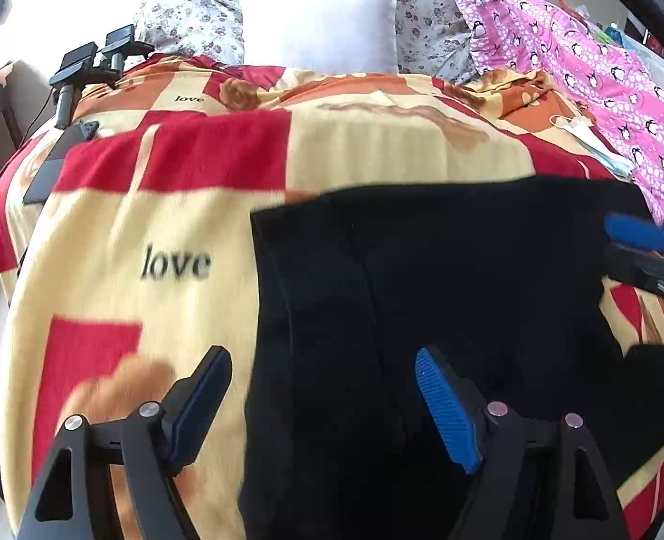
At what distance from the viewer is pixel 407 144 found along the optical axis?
0.721 feet

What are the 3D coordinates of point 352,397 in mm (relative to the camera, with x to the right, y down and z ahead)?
(10, 64, 137)

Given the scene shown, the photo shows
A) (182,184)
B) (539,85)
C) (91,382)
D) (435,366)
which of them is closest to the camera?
(435,366)

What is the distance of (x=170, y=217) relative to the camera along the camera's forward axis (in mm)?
184

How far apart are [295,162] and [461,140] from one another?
14.9 cm

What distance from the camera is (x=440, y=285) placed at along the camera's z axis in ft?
0.57

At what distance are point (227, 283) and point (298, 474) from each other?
0.386ft

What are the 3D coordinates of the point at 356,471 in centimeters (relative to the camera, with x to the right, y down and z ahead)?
(1.3, 9.7, 11.7)

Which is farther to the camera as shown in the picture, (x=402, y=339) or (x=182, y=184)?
(x=182, y=184)

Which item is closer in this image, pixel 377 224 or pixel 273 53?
pixel 377 224

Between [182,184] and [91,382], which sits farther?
[182,184]

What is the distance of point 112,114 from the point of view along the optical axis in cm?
34.4

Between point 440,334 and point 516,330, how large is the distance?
0.06 metres

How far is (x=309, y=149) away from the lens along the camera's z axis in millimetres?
207

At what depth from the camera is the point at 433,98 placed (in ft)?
1.30

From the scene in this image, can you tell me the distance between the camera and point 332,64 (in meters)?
0.53

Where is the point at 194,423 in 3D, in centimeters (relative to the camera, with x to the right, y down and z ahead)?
(-4.1, 4.6, 7.2)

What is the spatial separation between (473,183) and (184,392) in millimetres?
246

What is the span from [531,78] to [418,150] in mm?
657

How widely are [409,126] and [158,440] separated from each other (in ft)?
0.84

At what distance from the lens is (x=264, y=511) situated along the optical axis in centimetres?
9.9

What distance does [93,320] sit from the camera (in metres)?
0.15

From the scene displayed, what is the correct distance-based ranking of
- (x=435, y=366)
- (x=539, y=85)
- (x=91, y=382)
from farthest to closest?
1. (x=539, y=85)
2. (x=91, y=382)
3. (x=435, y=366)
